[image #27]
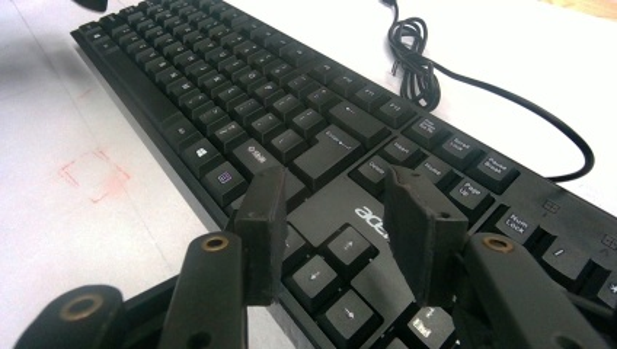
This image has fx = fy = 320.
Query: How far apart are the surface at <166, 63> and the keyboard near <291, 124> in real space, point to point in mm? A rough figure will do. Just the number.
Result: 119
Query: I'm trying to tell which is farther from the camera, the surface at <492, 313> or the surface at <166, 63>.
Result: surface at <166, 63>
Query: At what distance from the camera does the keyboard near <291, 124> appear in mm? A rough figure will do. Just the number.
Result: 179
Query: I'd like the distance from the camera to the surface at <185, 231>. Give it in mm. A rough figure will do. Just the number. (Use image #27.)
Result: 163
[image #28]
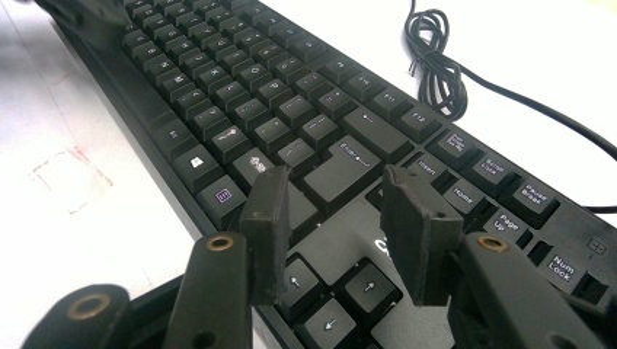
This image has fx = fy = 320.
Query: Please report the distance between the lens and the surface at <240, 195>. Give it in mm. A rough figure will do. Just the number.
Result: 136
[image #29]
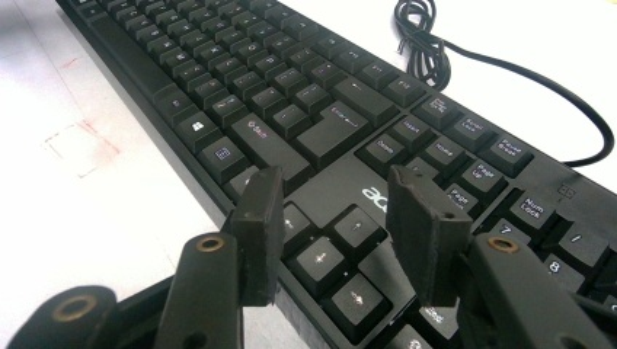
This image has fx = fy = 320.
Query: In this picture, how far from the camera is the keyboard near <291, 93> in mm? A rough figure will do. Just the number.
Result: 171
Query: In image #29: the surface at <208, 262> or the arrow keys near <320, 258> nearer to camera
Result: surface at <208, 262>
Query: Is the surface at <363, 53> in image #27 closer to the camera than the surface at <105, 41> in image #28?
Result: no
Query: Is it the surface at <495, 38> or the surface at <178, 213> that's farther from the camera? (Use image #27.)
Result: surface at <495, 38>
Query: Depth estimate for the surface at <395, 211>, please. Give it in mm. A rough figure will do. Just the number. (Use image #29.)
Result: 93
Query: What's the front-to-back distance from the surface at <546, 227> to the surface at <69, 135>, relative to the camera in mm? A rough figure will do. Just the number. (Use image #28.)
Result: 58
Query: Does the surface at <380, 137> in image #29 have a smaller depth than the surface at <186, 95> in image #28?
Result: yes
